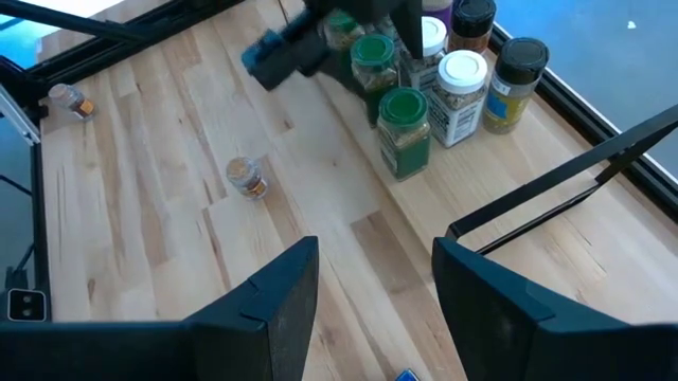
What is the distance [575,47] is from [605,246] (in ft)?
4.74

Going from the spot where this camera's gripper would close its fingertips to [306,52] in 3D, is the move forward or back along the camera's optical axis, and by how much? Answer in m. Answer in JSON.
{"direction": "forward", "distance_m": 0.136}

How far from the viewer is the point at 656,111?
126.1 centimetres

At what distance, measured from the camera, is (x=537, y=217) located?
1.188 ft

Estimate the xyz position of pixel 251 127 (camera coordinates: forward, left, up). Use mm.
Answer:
(532, 145, 99)

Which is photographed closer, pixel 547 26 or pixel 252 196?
pixel 252 196

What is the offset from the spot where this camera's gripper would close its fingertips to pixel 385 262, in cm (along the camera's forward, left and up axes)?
(30.1, -3.7, -6.7)

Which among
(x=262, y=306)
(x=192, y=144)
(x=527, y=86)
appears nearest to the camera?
(x=262, y=306)

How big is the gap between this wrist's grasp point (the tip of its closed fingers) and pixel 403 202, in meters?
0.29

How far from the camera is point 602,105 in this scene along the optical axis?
131.1cm

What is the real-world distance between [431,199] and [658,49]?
1.63 m

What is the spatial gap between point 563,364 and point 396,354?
35.0 cm

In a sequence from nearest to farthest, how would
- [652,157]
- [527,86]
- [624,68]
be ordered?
[527,86] → [652,157] → [624,68]

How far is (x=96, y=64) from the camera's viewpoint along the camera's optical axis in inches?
25.57

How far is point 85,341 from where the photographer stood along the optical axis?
35mm

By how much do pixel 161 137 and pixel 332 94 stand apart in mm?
295

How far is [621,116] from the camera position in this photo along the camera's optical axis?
127.5cm

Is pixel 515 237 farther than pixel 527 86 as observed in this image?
Yes

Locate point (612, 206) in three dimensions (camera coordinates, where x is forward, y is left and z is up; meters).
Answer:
(0.394, -0.310, -0.018)

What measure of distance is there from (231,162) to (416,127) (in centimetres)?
24.3

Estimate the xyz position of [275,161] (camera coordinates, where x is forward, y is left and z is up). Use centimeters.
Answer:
(49.7, 10.0, 4.4)

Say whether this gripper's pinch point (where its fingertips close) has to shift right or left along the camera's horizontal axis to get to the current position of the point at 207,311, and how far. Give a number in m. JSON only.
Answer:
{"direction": "left", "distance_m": 0.035}

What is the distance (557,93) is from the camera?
0.45 metres

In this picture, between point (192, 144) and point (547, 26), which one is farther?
point (547, 26)

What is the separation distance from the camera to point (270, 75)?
9.35 inches

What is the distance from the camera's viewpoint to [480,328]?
7.5cm

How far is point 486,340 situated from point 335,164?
41.3 cm
